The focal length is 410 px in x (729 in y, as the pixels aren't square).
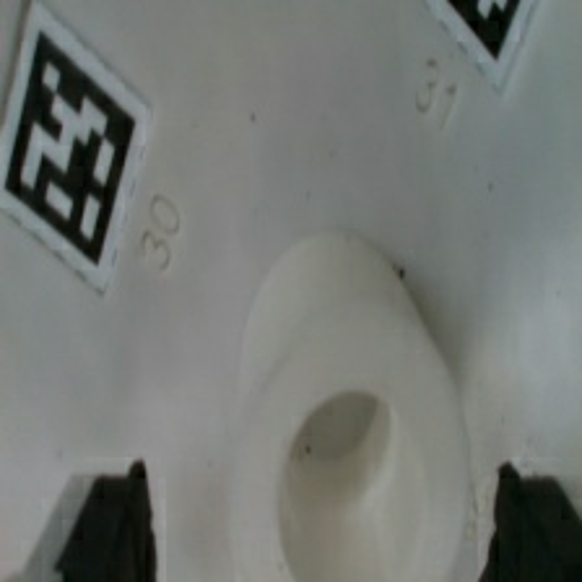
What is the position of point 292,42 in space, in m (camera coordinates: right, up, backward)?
(-0.001, 0.028, -0.083)

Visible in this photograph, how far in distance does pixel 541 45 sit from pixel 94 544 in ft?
0.328

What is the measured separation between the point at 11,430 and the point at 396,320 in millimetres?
87

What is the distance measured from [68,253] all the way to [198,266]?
2.8 centimetres

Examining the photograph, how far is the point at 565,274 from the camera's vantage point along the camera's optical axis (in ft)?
0.315

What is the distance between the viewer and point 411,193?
0.294 ft

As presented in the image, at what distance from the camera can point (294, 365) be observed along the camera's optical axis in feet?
0.229

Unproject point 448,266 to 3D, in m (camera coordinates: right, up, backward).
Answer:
(0.035, 0.003, -0.094)

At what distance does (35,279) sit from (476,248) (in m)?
0.098

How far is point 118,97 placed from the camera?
0.273 ft

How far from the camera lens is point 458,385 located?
100 millimetres

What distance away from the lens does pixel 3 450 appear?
9.5cm

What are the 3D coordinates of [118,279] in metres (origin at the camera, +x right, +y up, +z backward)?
(-0.039, 0.001, -0.090)

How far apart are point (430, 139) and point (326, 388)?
0.040 meters

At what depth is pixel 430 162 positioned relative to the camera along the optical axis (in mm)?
88

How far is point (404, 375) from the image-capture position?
0.072m

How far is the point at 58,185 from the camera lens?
0.086 m

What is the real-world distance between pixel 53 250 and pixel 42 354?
0.047ft
